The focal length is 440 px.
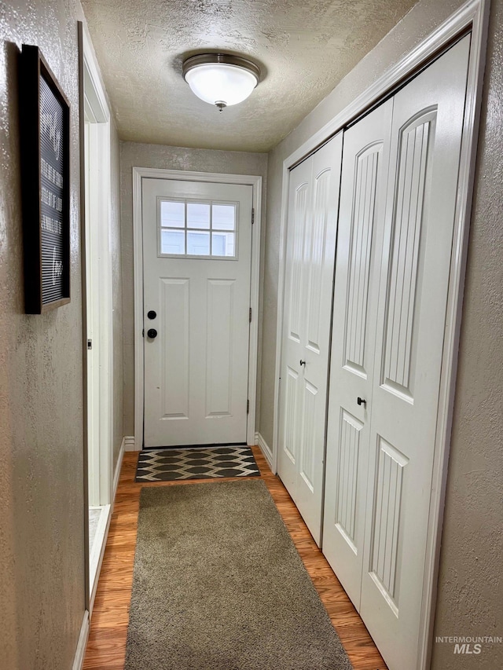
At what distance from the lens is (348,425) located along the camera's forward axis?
1.94 m

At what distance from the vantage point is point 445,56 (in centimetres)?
127

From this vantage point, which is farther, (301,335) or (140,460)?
(140,460)

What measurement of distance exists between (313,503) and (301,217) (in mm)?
1598

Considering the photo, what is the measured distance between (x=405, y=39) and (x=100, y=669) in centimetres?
239

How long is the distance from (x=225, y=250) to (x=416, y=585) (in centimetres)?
258

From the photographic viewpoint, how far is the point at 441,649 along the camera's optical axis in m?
1.24

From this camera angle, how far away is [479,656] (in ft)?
3.51

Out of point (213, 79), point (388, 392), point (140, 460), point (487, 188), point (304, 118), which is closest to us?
point (487, 188)

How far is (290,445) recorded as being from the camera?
2.78 m

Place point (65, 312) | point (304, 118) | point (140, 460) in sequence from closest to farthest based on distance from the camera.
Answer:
point (65, 312)
point (304, 118)
point (140, 460)

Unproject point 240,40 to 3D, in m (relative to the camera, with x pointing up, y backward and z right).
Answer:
(1.13, -1.69, -0.04)

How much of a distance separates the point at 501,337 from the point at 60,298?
3.59ft

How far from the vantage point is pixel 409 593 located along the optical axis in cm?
141

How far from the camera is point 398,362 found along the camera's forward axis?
152 centimetres

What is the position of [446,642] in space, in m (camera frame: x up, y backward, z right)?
(-0.85, -1.22, 0.54)

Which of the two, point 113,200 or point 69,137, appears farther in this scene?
point 113,200

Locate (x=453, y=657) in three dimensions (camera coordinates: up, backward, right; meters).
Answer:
(-0.86, -1.18, 0.54)

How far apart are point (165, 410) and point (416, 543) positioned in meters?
2.40

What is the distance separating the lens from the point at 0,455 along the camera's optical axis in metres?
0.76

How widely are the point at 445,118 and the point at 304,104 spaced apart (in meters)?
1.24

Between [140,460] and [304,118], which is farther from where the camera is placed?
[140,460]

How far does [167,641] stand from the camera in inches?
64.9
